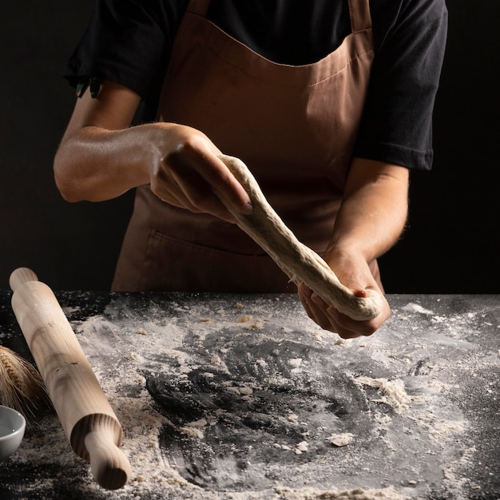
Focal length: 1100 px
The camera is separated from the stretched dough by 1.6 metres.
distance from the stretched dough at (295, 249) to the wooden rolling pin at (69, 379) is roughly 0.4 metres
